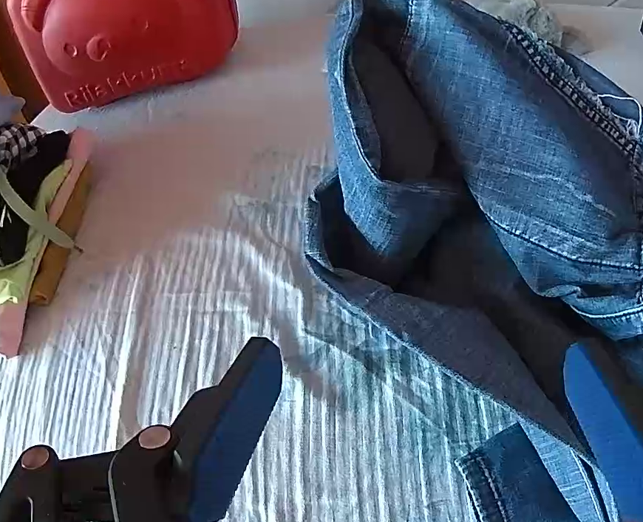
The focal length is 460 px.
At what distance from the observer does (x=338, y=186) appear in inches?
11.51

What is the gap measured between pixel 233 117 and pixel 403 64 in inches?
11.76

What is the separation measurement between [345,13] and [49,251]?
1.206 feet

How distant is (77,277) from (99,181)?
0.452ft

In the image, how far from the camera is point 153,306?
387 mm

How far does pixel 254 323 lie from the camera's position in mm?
359

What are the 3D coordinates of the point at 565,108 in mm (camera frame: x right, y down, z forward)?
(153, -97, 249)

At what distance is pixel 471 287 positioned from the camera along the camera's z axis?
11.63 inches

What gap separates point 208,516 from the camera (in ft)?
0.247

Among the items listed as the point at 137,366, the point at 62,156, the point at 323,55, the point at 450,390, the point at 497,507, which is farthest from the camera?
the point at 323,55

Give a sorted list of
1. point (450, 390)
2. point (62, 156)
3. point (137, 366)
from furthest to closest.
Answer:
point (62, 156), point (137, 366), point (450, 390)

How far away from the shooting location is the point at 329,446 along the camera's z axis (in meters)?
0.294

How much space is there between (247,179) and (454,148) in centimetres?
24.5

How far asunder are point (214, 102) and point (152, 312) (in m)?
0.292

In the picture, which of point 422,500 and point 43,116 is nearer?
point 422,500

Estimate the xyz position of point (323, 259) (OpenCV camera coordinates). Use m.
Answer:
(0.001, -0.001, 0.274)

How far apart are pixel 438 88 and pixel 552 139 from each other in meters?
0.077

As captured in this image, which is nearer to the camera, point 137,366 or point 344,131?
point 344,131

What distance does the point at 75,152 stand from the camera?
1.513 ft

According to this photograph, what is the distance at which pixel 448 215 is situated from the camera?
11.65 inches

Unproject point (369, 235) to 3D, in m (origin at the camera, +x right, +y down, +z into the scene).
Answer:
(0.029, -0.015, 0.278)

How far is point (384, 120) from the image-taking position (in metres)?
0.273

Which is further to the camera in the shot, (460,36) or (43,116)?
(43,116)
